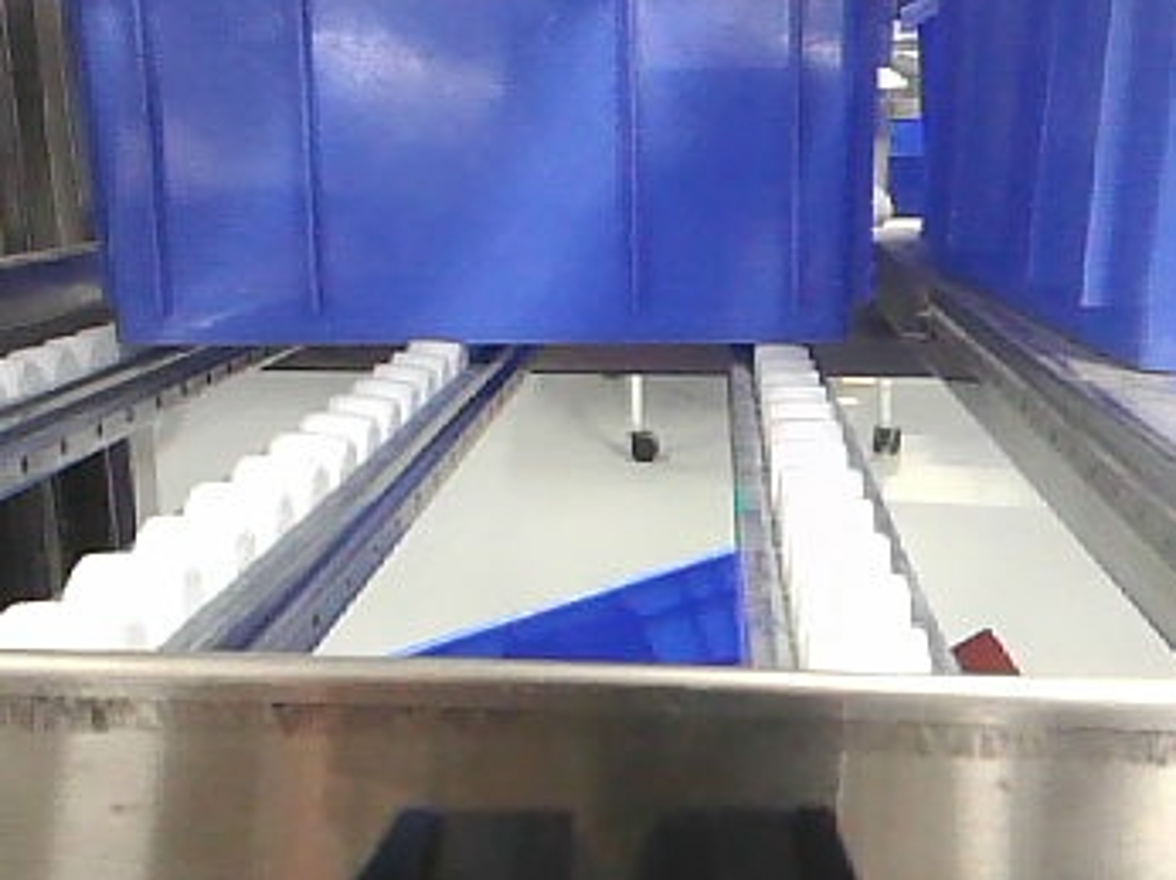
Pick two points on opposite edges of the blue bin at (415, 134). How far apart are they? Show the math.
Actual size ≈ 31.8 cm
Edges: (93, 140), (874, 126)
Apparent size = √((874 − 93)² + (140 − 126)²) = 781 px
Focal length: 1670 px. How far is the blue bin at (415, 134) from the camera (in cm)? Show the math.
Depth = focal length × actual size ÷ apparent size = 1670 × 31.8 ÷ 781 = 68.0 cm
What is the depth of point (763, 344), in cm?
65.6
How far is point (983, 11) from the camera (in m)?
0.716
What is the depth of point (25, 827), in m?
0.205
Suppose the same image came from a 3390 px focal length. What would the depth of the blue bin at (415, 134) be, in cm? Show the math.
Depth = focal length × actual size ÷ apparent size = 3390 × 31.8 ÷ 781 = 138.0 cm
